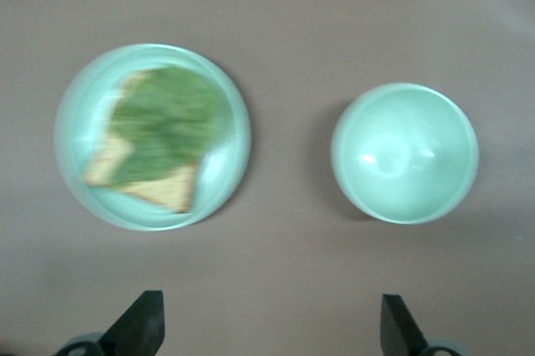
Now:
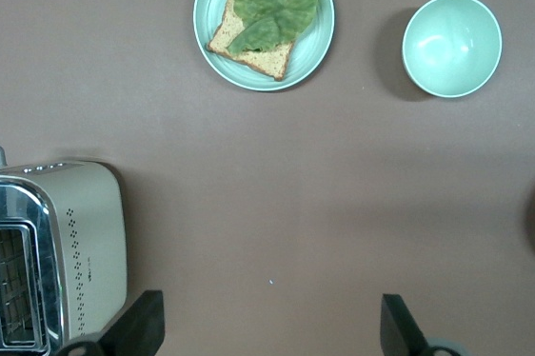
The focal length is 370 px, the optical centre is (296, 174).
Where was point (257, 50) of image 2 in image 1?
[148, 179]
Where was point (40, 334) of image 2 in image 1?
out of view
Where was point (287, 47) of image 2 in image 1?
[188, 170]
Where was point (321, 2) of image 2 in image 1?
[230, 107]
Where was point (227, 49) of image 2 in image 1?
[107, 180]
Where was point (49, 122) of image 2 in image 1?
out of view
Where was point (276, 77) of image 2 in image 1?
[179, 210]
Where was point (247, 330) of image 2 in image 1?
out of view
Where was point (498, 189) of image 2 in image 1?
[503, 330]
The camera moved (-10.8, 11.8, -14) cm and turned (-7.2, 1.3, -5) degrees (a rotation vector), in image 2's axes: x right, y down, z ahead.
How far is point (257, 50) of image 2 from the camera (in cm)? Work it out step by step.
Match in image 1: (148, 179)
Lens distortion: small
Without the rotation = (148, 179) rotated by (7.2, -1.3, 5) degrees = (139, 119)
Parallax in x = 139 - 257 = -118 px
Pixels from centre = 139 - 296 = -157 px
Depth = (focal length × move right - pixels from centre × move ahead) / parallax = (370 × (-10.8) - (-157) × (-14)) / (-118) = (-3996 - 2198) / (-118) = -6194 / (-118) = 52.5 cm
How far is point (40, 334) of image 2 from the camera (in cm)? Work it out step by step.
Match in image 1: out of view, so can't triangulate
Depth by eye ≈ 42.2 cm
